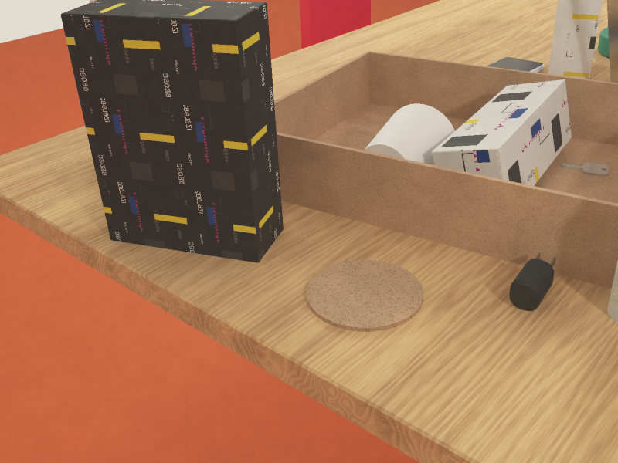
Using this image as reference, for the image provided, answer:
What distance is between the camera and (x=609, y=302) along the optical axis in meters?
0.54

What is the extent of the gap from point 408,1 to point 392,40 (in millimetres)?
4218

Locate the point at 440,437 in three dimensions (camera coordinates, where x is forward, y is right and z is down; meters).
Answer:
(0.434, 0.084, 0.131)

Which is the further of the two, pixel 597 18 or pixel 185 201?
pixel 597 18

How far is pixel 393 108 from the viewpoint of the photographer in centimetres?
93.8

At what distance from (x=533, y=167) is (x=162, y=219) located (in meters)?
0.37

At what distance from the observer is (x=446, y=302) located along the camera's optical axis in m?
0.56

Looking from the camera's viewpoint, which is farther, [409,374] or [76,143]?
[76,143]

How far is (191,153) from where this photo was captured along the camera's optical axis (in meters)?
0.58

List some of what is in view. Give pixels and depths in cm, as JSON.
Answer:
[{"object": "key", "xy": [591, 168], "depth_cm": 74.4}, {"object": "charger", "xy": [531, 284], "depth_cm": 52.8}]

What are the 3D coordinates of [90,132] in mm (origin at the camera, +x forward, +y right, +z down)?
(609, -194, -88)

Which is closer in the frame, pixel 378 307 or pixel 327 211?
pixel 378 307

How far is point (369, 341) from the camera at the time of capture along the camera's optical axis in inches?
20.44

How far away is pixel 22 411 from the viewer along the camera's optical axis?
5.260 feet

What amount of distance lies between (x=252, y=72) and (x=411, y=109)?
0.21 m

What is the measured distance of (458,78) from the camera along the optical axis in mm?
870

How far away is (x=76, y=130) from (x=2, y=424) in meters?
0.95

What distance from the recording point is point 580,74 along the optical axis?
39.58 inches
